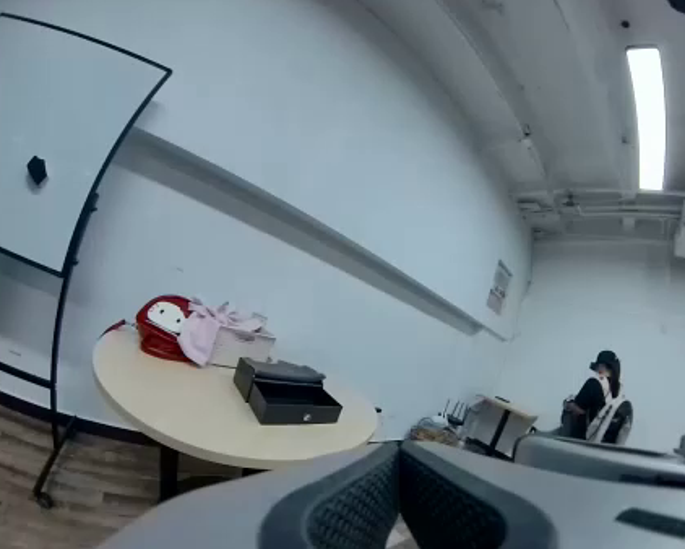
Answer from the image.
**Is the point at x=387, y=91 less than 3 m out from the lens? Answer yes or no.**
yes

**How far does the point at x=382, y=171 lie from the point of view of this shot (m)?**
About 1.524 m.

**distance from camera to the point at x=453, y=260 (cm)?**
190.8 cm, roughly.

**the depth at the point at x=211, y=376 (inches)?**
The camera is 26.8 in from the point at x=211, y=376.

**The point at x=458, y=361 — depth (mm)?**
The depth is 2246 mm.

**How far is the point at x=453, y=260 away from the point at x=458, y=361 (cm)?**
112.4 cm or so.

